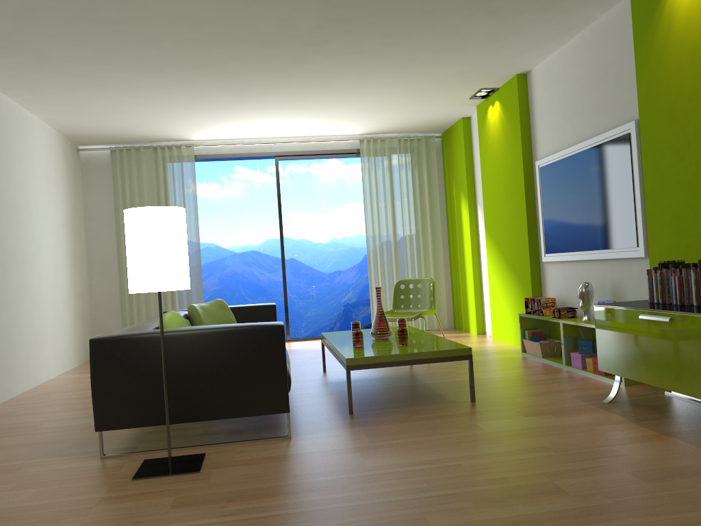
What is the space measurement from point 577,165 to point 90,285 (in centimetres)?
582

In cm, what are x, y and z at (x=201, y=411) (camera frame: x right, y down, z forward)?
(-78, 78, 320)

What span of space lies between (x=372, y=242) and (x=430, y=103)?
204 cm

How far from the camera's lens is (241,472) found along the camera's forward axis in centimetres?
277

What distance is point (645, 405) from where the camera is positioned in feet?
11.4

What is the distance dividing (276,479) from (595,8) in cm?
385

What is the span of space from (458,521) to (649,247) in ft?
8.63

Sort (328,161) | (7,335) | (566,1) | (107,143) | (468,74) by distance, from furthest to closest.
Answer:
1. (328,161)
2. (107,143)
3. (468,74)
4. (7,335)
5. (566,1)

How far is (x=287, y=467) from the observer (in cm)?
280

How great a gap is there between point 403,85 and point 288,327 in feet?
11.6

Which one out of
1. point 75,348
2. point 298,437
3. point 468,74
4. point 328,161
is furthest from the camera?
point 328,161

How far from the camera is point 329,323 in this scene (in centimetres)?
1416

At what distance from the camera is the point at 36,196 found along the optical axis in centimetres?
598

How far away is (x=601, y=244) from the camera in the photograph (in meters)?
4.63

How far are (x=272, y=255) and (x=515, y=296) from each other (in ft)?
28.4

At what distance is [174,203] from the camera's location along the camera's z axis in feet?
25.0

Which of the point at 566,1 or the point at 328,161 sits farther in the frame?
the point at 328,161

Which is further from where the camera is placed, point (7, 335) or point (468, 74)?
point (468, 74)

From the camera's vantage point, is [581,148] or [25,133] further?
[25,133]

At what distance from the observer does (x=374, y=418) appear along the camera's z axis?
359 centimetres

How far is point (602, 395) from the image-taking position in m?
3.80

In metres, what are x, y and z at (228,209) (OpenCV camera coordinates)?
(-2.78, -1.22, 13.83)

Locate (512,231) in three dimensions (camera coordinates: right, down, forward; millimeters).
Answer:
(1624, -313, 6091)
